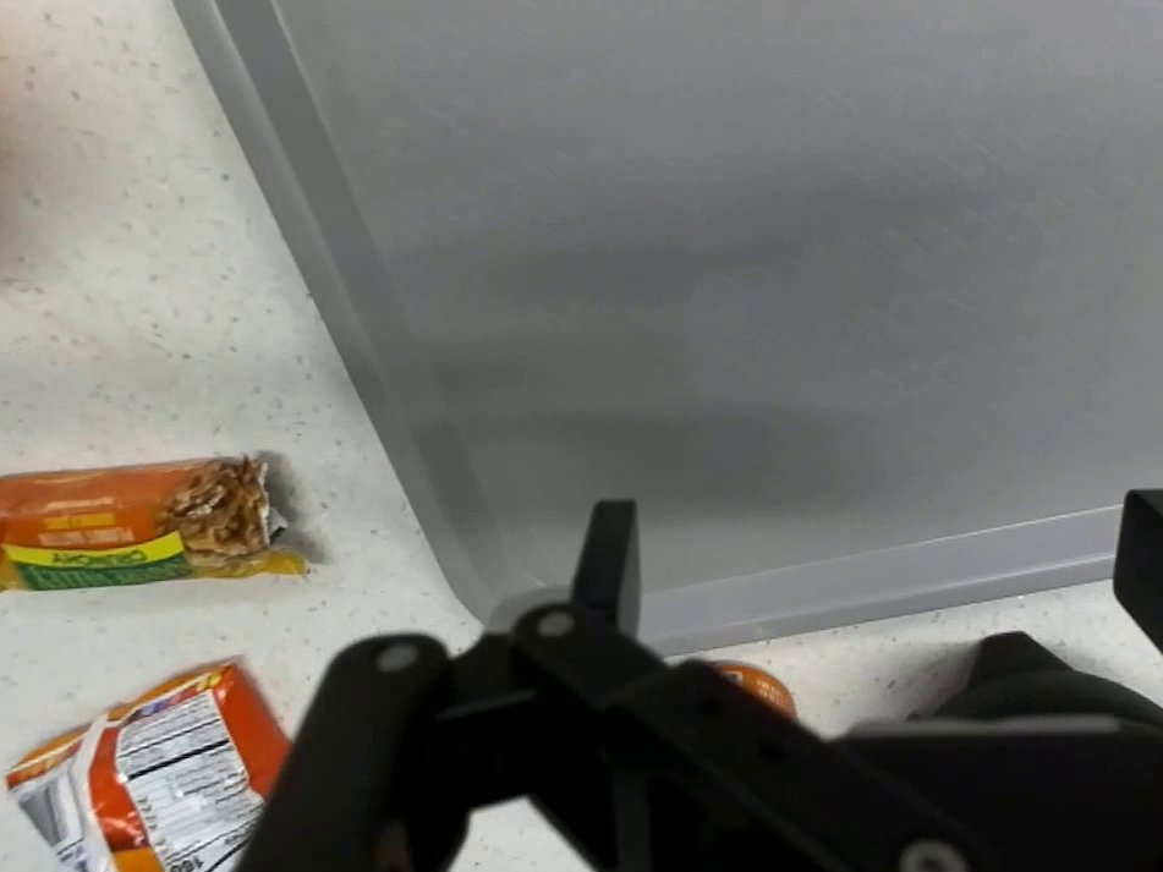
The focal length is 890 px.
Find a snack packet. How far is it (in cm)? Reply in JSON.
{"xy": [135, 524], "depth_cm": 30.8}
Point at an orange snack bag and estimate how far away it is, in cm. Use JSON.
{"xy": [141, 790], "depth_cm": 35.7}
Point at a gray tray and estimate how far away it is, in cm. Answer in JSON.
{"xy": [857, 277], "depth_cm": 28.8}
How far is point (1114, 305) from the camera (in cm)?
29.2
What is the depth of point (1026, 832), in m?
0.081
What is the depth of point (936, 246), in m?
0.283
